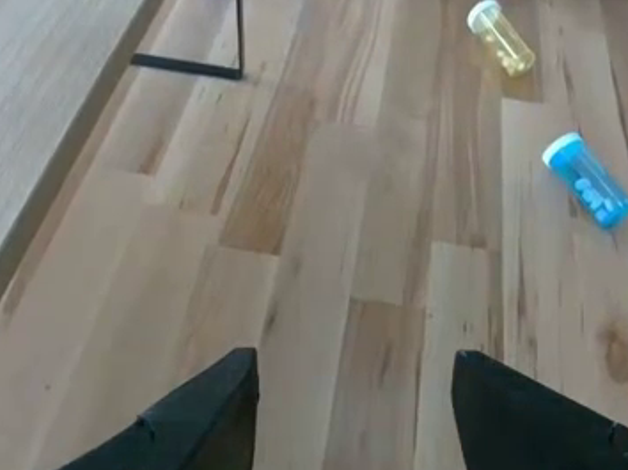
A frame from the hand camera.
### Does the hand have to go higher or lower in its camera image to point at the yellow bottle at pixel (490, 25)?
Up.

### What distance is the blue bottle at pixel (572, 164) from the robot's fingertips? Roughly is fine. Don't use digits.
Thirty-two centimetres.

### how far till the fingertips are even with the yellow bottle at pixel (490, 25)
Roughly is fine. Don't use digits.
Thirty-nine centimetres.

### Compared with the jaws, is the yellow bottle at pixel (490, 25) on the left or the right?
Right.

